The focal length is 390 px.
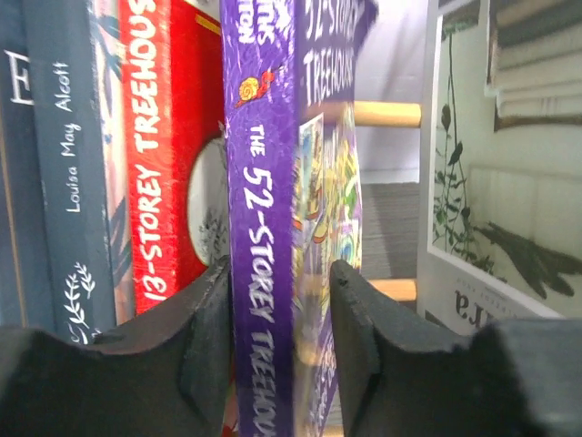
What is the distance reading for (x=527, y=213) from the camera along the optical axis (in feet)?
0.54

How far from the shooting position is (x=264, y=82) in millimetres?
97

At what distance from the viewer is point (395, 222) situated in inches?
13.90

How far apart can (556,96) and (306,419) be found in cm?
14.7

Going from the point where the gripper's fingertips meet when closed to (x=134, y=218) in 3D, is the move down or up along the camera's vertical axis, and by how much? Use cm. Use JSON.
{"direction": "up", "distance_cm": 1.9}

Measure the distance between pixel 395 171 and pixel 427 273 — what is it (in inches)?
5.94

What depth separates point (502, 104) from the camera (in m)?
0.18

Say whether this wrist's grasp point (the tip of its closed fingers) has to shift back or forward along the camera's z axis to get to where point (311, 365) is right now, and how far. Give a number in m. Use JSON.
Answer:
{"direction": "back", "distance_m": 0.018}

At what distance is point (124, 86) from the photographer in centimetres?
11.0

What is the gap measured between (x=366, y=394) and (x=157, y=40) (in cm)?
10.2

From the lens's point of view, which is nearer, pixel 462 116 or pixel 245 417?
pixel 245 417

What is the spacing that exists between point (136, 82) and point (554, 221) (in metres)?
0.15

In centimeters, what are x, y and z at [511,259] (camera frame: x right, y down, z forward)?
(9.8, 1.8, 17.5)

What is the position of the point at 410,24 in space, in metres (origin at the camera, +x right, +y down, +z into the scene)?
(0.085, -0.138, 0.278)

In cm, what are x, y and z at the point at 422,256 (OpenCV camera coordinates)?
(8.6, 2.5, 25.7)

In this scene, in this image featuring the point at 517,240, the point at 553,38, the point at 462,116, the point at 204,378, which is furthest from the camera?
the point at 462,116

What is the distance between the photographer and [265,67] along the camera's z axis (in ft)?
0.31

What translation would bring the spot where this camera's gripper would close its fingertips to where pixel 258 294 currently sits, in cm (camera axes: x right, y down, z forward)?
(-0.6, 0.2, -3.9)

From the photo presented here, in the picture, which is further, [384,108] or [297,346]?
[384,108]

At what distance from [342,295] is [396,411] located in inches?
2.00

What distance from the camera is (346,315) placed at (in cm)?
10.5

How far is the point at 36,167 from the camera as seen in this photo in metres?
0.11

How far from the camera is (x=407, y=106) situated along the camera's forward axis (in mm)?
249

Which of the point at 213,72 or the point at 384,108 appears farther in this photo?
the point at 384,108

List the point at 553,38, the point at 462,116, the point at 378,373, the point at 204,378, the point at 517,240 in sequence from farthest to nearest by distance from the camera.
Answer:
the point at 462,116 > the point at 517,240 > the point at 553,38 > the point at 204,378 > the point at 378,373

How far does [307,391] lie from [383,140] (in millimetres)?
287

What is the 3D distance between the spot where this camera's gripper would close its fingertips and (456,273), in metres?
0.12
